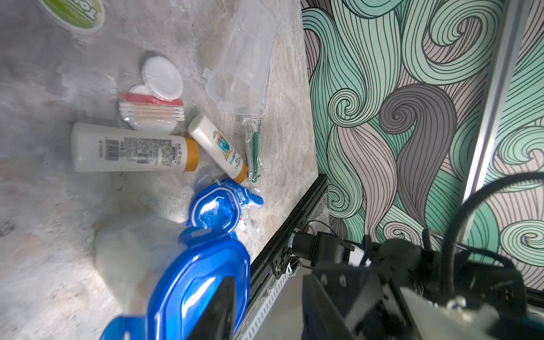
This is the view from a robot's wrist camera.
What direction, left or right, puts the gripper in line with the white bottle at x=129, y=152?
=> left
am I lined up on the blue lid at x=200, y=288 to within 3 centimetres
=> no
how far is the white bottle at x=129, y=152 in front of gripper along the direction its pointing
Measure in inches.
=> ~4.6 inches
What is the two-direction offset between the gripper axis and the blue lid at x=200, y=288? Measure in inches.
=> left: 1.8 inches, down: 1.3 inches
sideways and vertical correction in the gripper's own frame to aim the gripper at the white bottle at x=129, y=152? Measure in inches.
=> left: 5.4 inches, up: 0.8 inches
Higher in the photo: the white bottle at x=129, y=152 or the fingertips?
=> the white bottle at x=129, y=152
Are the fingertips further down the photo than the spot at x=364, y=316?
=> no
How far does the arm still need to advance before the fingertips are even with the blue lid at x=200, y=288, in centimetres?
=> ~1.9 centimetres
